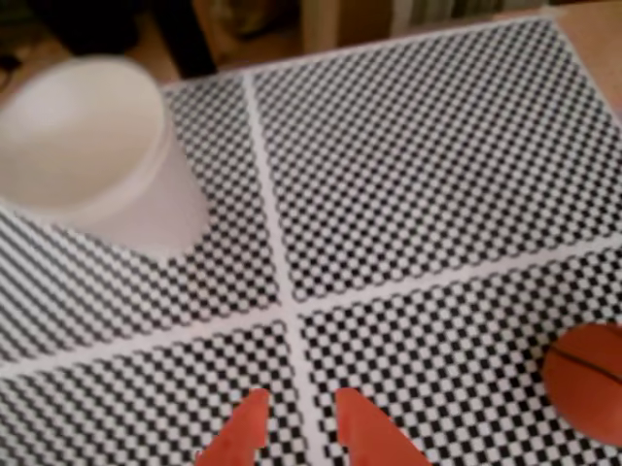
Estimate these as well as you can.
Operator: Tell me which of the point at x=577, y=263 and the point at x=418, y=17 sits nearer to the lens.
Robot: The point at x=577, y=263.
Operator: When you look at this picture and think about how far things are from the camera, which would you say is nearer, the point at x=531, y=282 or the cup at x=92, y=146?
Robot: The cup at x=92, y=146.
Operator: Find the distance between the point at x=190, y=379 and the camera. A rough figure will do. Say it as you would aloud.
Robot: Twenty-three centimetres.
Operator: What is the distance between the camera and the point at x=418, y=417? A rough figure will do. Say it as you would aloud.
Robot: Twenty-one centimetres.
Operator: Say the depth of the point at x=328, y=342. A rough figure will do. Say it as you would aloud.
Robot: Twenty-three centimetres.
Operator: How far from the camera would you say the point at x=339, y=279 is? A rough figure will do. Say it as you would aloud.
Robot: Twenty-five centimetres.
